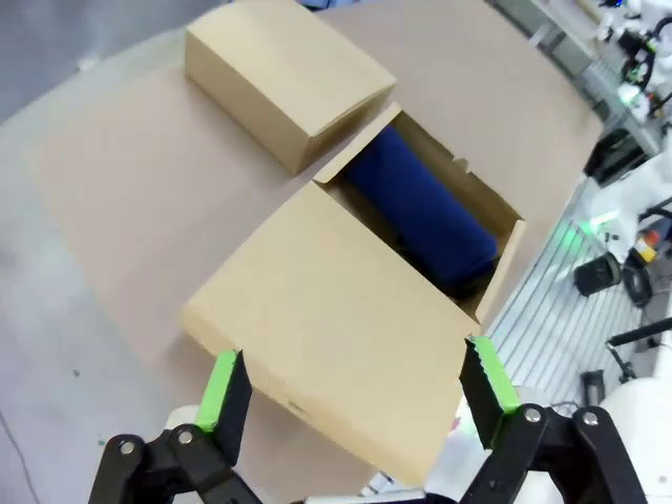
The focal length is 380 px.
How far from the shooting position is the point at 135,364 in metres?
0.396

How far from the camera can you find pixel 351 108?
1.454 ft

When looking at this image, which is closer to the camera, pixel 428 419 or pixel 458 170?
pixel 428 419

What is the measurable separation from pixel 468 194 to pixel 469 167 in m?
0.043

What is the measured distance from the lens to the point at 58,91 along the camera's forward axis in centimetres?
42.4

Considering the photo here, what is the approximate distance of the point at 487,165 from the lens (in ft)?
2.019

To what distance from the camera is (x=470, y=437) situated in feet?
1.734

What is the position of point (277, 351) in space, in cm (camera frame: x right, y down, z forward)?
(-4.5, 7.2, 28.4)

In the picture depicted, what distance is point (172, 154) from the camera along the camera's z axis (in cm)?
44.3

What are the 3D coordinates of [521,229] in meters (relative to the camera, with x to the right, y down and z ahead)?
(0.250, -0.038, 0.473)

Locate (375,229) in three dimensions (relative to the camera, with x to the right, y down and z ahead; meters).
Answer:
(0.051, -0.036, 0.491)

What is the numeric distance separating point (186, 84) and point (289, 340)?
408mm

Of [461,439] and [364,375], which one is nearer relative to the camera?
[364,375]

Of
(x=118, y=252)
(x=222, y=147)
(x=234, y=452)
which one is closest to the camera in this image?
(x=234, y=452)

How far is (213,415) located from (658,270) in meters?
1.336

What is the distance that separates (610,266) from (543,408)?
904mm

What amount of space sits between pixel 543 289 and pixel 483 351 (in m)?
0.755

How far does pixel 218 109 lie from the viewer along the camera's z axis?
48.4cm

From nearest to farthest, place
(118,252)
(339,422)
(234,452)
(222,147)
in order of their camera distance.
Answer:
1. (234,452)
2. (339,422)
3. (118,252)
4. (222,147)

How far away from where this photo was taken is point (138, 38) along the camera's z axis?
92.1 centimetres

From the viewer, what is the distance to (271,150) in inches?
18.94

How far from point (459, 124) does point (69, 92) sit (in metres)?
0.646

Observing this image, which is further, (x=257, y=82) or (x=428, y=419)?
(x=257, y=82)
